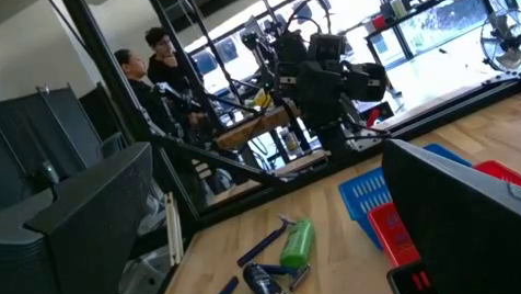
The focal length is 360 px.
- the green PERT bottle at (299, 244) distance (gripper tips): 43 cm
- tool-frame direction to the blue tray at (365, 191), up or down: Down
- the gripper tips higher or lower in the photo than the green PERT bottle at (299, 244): Higher
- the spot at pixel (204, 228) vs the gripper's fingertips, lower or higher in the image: Lower
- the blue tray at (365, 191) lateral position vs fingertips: Right 16 cm
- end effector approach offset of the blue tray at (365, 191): 32 cm
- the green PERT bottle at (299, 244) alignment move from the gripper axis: Right 7 cm / down 31 cm
